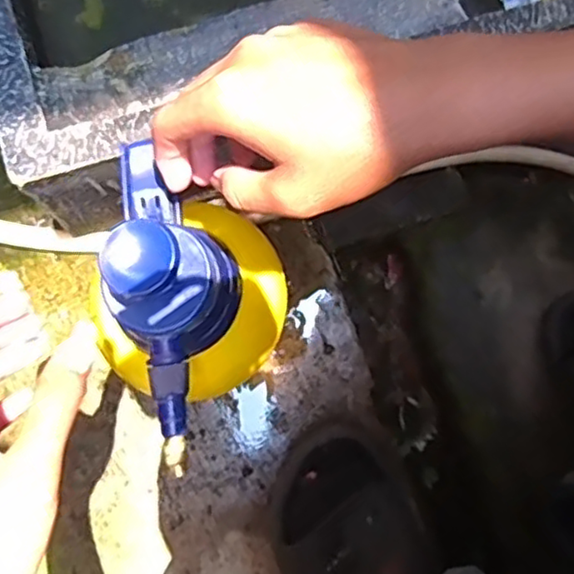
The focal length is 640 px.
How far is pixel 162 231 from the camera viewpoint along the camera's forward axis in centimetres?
27.4

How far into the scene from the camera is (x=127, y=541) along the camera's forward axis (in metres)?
0.586

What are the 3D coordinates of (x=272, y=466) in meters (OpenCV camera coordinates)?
(-0.012, 0.146, 0.590)

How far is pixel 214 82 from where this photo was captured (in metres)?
0.237

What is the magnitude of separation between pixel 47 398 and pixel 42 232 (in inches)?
13.71

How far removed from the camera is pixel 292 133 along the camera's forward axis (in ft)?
0.759

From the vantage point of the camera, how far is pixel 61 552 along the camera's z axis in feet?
1.899

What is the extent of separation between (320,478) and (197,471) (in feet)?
0.372

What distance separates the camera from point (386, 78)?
22.2 centimetres

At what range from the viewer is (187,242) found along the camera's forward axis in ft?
1.056

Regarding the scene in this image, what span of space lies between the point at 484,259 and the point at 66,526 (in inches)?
17.12

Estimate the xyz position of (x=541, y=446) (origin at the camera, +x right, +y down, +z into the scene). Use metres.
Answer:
(0.223, 0.132, 0.596)

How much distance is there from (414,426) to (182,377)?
0.389 m

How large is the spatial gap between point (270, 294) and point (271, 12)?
0.206 meters

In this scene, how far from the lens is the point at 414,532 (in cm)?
55.7

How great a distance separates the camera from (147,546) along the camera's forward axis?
0.585 meters

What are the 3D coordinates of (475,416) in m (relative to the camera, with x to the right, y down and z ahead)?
(0.173, 0.112, 0.622)
